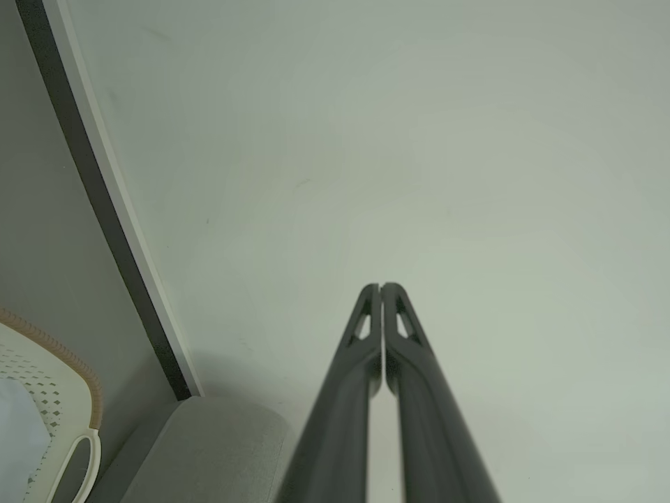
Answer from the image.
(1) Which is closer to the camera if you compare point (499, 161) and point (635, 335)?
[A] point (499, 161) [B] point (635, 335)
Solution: A
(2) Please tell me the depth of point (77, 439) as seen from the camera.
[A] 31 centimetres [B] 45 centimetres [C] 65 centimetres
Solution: B
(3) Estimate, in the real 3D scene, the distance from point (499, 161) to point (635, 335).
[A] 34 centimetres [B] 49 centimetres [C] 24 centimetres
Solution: B
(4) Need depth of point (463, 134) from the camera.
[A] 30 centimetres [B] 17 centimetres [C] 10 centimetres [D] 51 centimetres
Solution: D
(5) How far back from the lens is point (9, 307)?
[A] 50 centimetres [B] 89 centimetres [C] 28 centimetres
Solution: A
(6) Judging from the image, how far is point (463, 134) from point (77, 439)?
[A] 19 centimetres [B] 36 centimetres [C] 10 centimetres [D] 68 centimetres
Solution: D
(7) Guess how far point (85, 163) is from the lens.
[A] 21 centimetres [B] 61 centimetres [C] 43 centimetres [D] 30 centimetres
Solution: B
